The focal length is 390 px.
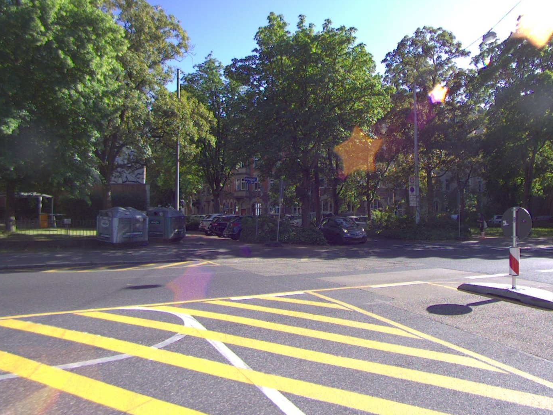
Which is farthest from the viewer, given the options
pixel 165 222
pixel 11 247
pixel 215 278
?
pixel 165 222

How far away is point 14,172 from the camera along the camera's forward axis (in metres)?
16.1

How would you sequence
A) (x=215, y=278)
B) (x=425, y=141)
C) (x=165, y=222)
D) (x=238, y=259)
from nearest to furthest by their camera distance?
1. (x=215, y=278)
2. (x=238, y=259)
3. (x=165, y=222)
4. (x=425, y=141)

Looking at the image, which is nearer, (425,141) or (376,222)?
(425,141)

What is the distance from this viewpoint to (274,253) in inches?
620

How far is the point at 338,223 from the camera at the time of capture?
22.2 meters

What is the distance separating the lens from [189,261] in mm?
12705

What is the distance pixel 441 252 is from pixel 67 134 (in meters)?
15.8

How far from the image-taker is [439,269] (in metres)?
10.1

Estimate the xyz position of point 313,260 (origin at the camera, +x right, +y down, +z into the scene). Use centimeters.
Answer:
(124, 168, 1297)

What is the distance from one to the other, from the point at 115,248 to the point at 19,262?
3.71m

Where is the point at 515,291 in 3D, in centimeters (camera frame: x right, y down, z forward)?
(430, 146, 689)

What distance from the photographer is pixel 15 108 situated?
1565 cm

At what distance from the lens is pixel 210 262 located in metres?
12.5

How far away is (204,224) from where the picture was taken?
28876 mm

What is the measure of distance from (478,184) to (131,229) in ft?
176

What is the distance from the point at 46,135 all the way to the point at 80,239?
13.9 feet

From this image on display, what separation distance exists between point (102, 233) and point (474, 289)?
46.2 feet

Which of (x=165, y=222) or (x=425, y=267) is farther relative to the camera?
(x=165, y=222)

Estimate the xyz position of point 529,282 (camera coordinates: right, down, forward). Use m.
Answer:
(5.42, 1.54, 8.21)

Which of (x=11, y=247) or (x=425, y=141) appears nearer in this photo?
(x=11, y=247)

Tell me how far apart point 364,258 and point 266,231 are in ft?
24.5

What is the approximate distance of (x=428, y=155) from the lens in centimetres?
3045
